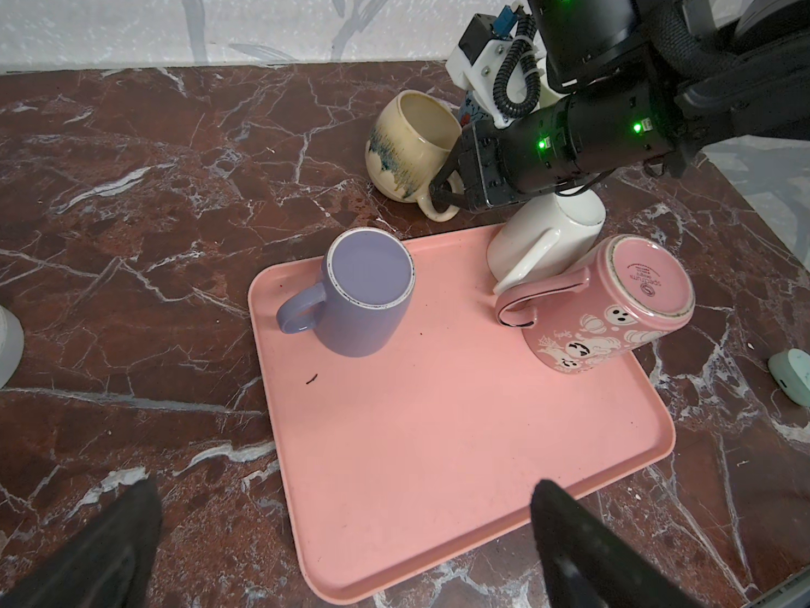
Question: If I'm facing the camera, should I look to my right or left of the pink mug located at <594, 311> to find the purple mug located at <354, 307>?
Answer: Right.

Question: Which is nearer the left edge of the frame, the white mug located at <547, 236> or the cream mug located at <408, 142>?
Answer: The cream mug.

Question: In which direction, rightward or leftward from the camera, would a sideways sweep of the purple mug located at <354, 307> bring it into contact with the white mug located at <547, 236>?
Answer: Rightward.

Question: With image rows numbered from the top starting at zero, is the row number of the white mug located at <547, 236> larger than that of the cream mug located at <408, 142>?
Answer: Yes.

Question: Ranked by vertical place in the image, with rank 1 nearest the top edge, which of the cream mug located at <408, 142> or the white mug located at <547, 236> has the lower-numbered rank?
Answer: The cream mug.

